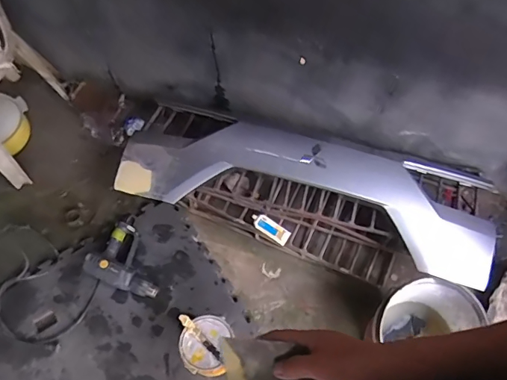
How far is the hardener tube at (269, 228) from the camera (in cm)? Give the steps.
Edges: (252, 216), (287, 241)
Physical size ≈ 14.7 cm
Size in the image = √((287 - 252)² + (241 - 216)²) = 43 px
Focal length ≈ 440 px
Distance from the camera = focal length × physical size / size in the image = 440 × 14.7 / 43 = 150.4 cm
